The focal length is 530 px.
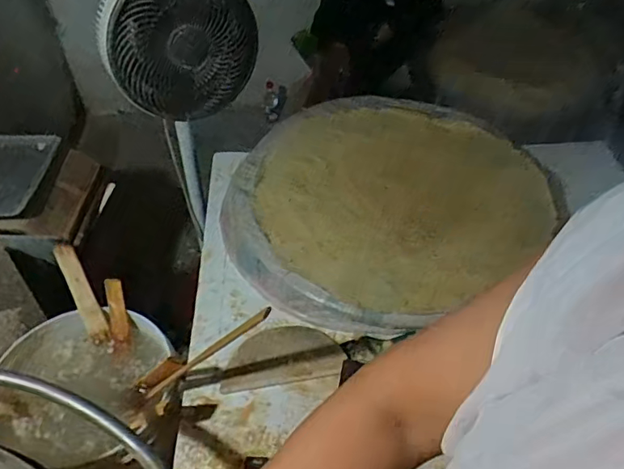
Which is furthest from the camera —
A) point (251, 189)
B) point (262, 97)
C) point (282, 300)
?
point (262, 97)

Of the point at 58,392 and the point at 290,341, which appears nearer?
the point at 58,392

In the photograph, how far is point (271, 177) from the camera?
111.7cm

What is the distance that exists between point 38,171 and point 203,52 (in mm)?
756

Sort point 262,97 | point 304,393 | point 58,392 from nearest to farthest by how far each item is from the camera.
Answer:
point 58,392
point 304,393
point 262,97

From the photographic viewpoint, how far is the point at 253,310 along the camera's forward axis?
0.977m

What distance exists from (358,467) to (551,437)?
6.75 inches

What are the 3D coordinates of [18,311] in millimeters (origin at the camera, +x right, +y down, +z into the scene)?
(-557, 146, 1006)

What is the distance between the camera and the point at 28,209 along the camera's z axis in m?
1.565

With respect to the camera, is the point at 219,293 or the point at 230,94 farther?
the point at 230,94

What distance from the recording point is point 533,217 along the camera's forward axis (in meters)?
1.086

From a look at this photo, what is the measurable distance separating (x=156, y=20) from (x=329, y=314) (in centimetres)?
62.0

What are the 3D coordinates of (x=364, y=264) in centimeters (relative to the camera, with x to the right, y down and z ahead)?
(9.8, 5.4, 98.0)

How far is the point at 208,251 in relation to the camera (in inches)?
40.18

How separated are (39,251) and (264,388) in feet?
2.300

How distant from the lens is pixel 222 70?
1.086m

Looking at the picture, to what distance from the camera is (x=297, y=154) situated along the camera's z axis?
3.753 feet

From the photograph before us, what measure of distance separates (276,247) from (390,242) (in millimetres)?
218

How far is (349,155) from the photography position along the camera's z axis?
1166 millimetres

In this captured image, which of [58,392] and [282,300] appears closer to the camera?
[58,392]

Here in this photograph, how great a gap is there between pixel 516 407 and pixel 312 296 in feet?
2.162

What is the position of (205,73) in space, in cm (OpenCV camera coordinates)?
(-21.4, -32.4, 107.1)

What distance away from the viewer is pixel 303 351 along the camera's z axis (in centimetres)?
87.9
